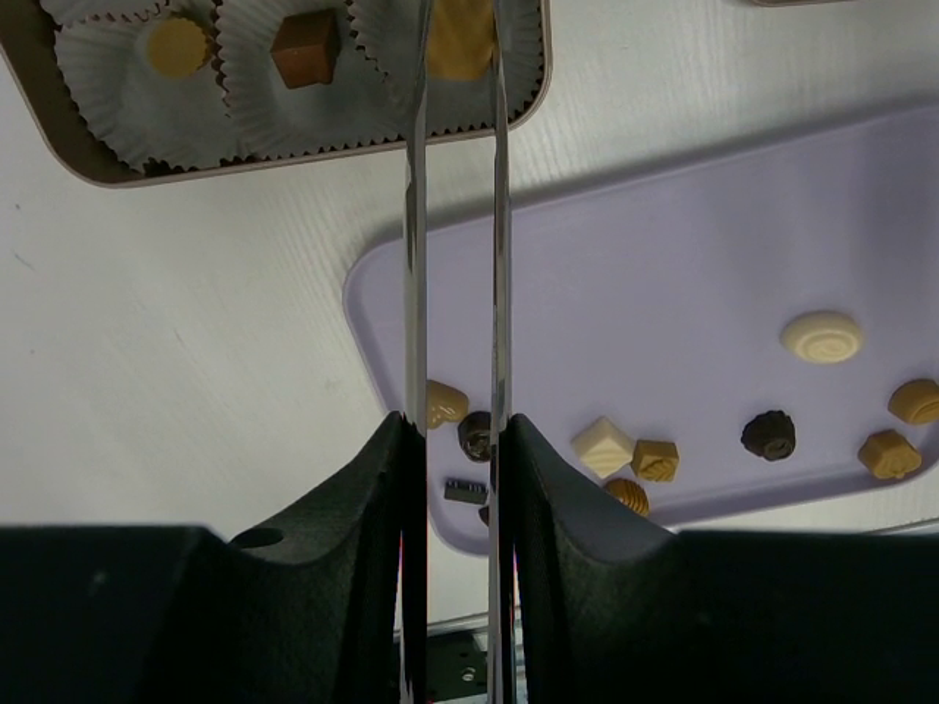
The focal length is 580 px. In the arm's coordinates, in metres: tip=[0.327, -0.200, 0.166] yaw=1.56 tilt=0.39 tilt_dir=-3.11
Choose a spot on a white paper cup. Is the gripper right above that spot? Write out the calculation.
White paper cup: pixel (282, 123)
Going straight down, the gripper lands at: (465, 248)
Gap right in the image: about -0.078 m
Gap up in the image: about 0.059 m
Image right, in the arm's axes = (cos(yaw), sin(yaw)) = (cos(1.56), sin(1.56)) = (0.011, 1.000)
Image up, in the arm's axes = (-sin(yaw), cos(yaw)) = (-1.000, 0.011)
Move = gap right * image right + gap up * image up = -0.078 * (0.011, 1.000) + 0.059 * (-1.000, 0.011) = (-0.060, -0.077) m
New position = tip + move = (0.327, -0.200) + (-0.060, -0.077) = (0.267, -0.277) m
Distance to move = sqrt((-0.060)^2 + (-0.077)^2) = 0.098 m
Lined up (within 0.02 m)? 0.098 >= 0.02, so no
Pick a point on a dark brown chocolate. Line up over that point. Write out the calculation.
Dark brown chocolate: pixel (304, 50)
Going straight down, the gripper lands at: (465, 248)
Gap right in the image: about -0.060 m
Gap up in the image: about 0.086 m
Image right, in the arm's axes = (cos(yaw), sin(yaw)) = (cos(1.56), sin(1.56)) = (0.011, 1.000)
Image up, in the arm's axes = (-sin(yaw), cos(yaw)) = (-1.000, 0.011)
Move = gap right * image right + gap up * image up = -0.060 * (0.011, 1.000) + 0.086 * (-1.000, 0.011) = (-0.087, -0.059) m
New position = tip + move = (0.327, -0.200) + (-0.087, -0.059) = (0.240, -0.259) m
Distance to move = sqrt((-0.087)^2 + (-0.059)^2) = 0.105 m
Already lined up (within 0.02 m)? 0.105 >= 0.02, so no
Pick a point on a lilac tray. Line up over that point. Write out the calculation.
Lilac tray: pixel (660, 282)
Going straight down, the gripper lands at: (465, 248)
Gap right in the image: about 0.098 m
Gap up in the image: about -0.016 m
Image right, in the arm's axes = (cos(yaw), sin(yaw)) = (cos(1.56), sin(1.56)) = (0.011, 1.000)
Image up, in the arm's axes = (-sin(yaw), cos(yaw)) = (-1.000, 0.011)
Move = gap right * image right + gap up * image up = 0.098 * (0.011, 1.000) + (-0.016) * (-1.000, 0.011) = (0.017, 0.098) m
New position = tip + move = (0.327, -0.200) + (0.017, 0.098) = (0.344, -0.102) m
Distance to move = sqrt(0.017^2 + 0.098^2) = 0.099 m
Already lined up (within 0.02 m)? 0.099 >= 0.02, so no
